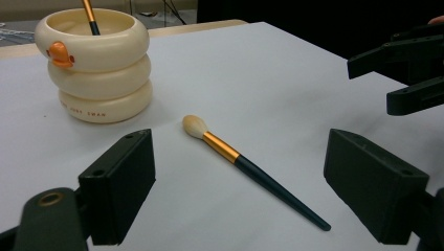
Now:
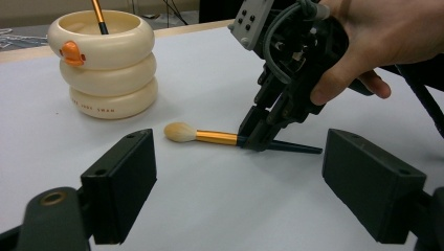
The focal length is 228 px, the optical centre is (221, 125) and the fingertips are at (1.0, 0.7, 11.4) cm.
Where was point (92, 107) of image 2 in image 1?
[82, 110]
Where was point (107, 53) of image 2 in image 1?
[98, 55]
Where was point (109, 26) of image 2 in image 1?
[101, 26]
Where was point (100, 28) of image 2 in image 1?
[91, 28]
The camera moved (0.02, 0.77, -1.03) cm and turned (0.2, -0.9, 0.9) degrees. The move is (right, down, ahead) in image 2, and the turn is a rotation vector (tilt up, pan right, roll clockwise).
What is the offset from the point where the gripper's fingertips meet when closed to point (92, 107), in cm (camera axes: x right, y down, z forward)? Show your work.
In image 1: (82, 110)
Lens distortion: small
Without the rotation = (82, 110) rotated by (-0.2, 0.9, -0.9) degrees = (87, 113)
Shift in y = 113 − 107 = 6 px, too small to triangulate
Depth by eye ≈ 24.8 cm
Right of the camera ≈ -14.2 cm
Down from the camera ≈ -2.0 cm
Offset = (right, down, depth) − fingertips = (-14.2, -2.0, 24.8) − (1.0, 0.7, 11.4) = (-15.2, -2.7, 13.4) cm
Between the fingers? no
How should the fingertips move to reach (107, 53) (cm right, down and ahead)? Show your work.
In image 1: (98, 55)
Lens distortion: small
Without the rotation = (98, 55) rotated by (-0.2, 0.9, -0.9) degrees = (102, 58)
Shift in x = 102 − 107 = -5 px, too small to triangulate
Depth by eye ≈ 21.4 cm
Right of the camera = (x − centre x) × depth / focal length = (107 − 221) × 21.4 / 228 = -10.7 cm
Down from the camera = (y − centre y) × depth / focal length = (53 − 125) × 21.4 / 228 = -6.8 cm
Offset = (right, down, depth) − fingertips = (-10.7, -6.8, 21.4) − (1.0, 0.7, 11.4) = (-11.7, -7.5, 10.0) cm
Between the fingers? no
